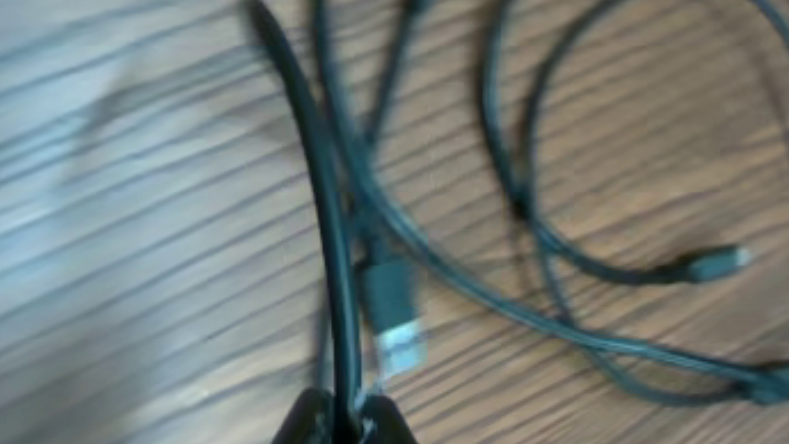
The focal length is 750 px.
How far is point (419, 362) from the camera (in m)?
0.202
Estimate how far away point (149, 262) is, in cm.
16.8
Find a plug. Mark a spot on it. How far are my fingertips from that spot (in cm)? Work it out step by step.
Where the fingertips would meet: pixel (349, 429), depth ≈ 9.5 cm
Plug: pixel (387, 278), depth ≈ 19.1 cm
Ahead = object depth - fingertip depth = 19.1 - 9.5 = 9.6 cm
Right of the fingertips ≈ 0.9 cm
Down from the fingertips ≈ -0.5 cm
Total distance = sqrt(ahead^2 + right^2 + down^2) = sqrt(9.6^2 + 0.9^2 + (-0.5)^2) = 9.7 cm
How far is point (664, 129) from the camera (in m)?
0.267
